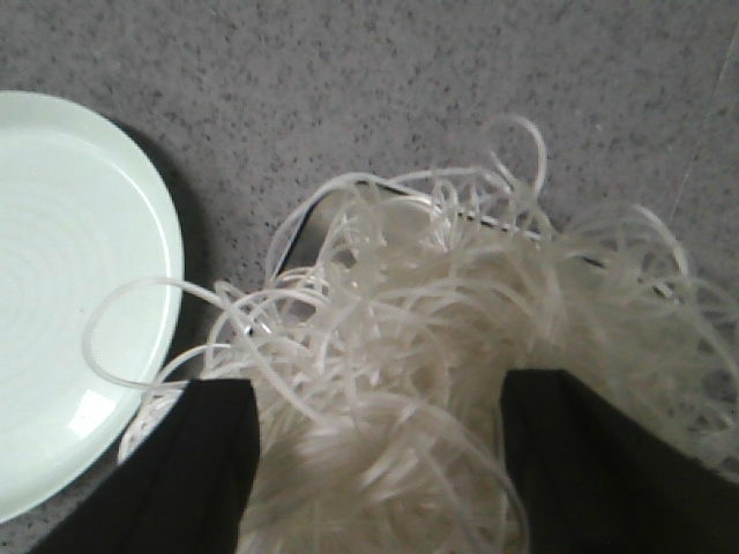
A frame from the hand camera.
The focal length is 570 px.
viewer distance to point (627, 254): 22.3 cm
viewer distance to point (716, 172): 24.2 cm
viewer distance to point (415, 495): 11.4 cm
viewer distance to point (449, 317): 13.5 cm
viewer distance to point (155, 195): 23.8 cm
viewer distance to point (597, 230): 23.4 cm
